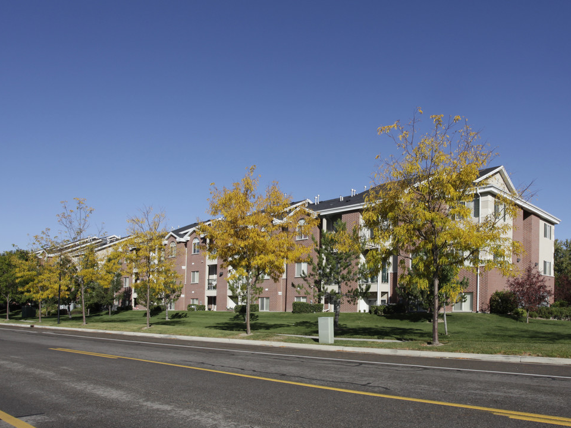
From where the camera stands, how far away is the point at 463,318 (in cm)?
3241

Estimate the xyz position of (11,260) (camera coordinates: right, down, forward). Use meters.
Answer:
(-28.28, 4.75, 51.17)

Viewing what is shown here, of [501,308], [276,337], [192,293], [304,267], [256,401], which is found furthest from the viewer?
[192,293]

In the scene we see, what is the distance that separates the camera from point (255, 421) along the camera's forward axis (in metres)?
6.68

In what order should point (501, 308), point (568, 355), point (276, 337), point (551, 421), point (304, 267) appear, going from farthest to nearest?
point (304, 267) → point (501, 308) → point (276, 337) → point (568, 355) → point (551, 421)

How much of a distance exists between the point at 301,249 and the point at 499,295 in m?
18.1

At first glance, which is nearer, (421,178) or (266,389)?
(266,389)

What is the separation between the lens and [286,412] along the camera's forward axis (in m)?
7.16

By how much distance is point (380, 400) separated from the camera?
312 inches

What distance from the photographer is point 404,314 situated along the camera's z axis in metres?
36.4

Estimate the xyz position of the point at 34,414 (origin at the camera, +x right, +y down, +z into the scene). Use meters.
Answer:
(-3.70, 2.95, 7.32)

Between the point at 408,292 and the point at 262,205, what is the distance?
13.1 metres

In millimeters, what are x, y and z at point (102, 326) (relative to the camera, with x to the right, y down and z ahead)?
(-12921, 7899, 34992)

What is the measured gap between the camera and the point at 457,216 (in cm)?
1958

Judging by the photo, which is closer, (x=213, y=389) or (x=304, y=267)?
(x=213, y=389)

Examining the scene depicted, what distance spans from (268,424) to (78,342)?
681 inches

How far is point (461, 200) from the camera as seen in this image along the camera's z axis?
60.3 ft

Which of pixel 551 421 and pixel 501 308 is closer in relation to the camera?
pixel 551 421

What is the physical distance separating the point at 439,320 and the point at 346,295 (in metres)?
5.84

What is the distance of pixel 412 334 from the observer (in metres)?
24.3

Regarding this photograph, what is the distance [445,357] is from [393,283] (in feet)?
85.1

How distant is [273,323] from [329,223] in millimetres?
13628

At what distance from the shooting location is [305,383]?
9806 millimetres
